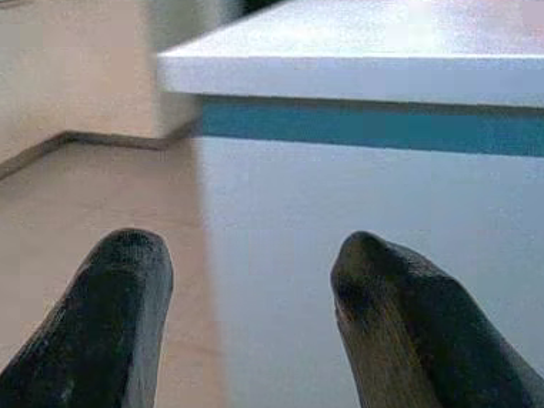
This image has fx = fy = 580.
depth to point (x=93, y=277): 7.4 cm.
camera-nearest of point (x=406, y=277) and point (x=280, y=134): Point (x=406, y=277).
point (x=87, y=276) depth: 7.5 cm.
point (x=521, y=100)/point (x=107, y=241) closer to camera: Point (x=107, y=241).
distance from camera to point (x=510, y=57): 37.6 cm.
